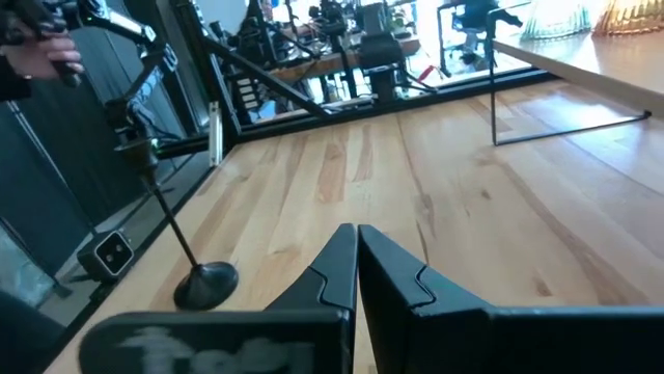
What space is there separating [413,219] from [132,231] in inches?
16.75

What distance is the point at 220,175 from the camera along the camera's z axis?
25.25 inches

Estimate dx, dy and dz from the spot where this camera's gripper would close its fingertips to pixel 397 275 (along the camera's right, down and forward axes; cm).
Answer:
(0.4, 0.0, -3.9)

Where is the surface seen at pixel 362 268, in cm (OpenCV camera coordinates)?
(0.9, 2.2, 9.1)

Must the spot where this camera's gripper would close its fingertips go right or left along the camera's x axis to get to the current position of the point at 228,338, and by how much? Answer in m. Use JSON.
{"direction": "left", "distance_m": 0.021}

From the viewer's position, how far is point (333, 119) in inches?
29.42

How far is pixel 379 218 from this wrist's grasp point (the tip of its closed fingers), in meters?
0.29

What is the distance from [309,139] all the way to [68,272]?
2.22 meters

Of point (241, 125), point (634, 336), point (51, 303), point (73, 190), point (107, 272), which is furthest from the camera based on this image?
point (73, 190)

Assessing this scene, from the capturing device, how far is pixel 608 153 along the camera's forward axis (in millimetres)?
408

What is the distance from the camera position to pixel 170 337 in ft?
0.11

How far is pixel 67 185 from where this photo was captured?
2.34 meters

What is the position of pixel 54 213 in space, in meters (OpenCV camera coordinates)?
(-1.848, 0.179, 2.226)

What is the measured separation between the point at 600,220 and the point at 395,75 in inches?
19.63

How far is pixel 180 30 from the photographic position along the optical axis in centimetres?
68.2

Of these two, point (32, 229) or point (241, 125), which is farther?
point (32, 229)

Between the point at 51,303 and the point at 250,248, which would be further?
the point at 51,303

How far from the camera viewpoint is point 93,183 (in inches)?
99.14

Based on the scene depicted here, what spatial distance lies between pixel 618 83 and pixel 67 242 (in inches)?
113.74

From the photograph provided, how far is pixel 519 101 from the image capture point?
61.9 centimetres

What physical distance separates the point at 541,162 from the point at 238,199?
0.43 m

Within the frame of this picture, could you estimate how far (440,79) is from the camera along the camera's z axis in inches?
30.88

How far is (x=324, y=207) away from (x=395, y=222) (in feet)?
0.35

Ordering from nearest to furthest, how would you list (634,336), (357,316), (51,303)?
(634,336) → (357,316) → (51,303)

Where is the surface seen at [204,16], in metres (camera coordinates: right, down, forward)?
(-0.257, -0.350, 0.684)

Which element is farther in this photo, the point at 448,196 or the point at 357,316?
the point at 448,196

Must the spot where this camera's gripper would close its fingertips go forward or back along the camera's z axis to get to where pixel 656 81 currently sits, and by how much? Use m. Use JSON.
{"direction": "forward", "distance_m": 0.094}
